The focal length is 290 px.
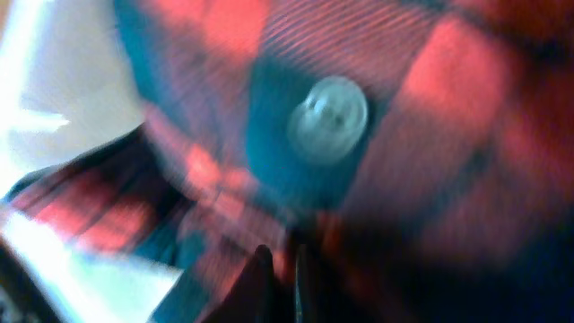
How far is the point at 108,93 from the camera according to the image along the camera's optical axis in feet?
0.949

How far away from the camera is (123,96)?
0.922ft

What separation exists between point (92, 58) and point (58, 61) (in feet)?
0.189

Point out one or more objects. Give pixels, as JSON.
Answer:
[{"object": "grey button", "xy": [327, 117]}, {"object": "plaid cloth", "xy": [448, 81]}]

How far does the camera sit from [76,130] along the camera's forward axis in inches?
12.19

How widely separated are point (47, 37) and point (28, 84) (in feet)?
0.208

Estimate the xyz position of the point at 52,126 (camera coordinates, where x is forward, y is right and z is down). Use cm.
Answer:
(32.7, -26.3, -3.9)

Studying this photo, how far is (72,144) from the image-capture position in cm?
31.2

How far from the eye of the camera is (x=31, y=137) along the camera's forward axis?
34.3cm

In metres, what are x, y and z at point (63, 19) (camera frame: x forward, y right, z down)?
(0.314, -0.241, -0.154)

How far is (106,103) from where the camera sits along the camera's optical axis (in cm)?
29.1

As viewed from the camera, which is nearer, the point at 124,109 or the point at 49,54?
the point at 124,109

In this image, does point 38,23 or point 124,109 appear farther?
point 38,23

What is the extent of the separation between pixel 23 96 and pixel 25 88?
0.010 metres

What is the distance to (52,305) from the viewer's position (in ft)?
1.091

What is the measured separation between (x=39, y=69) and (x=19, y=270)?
245 millimetres

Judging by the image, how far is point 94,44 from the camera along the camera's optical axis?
29.5 cm
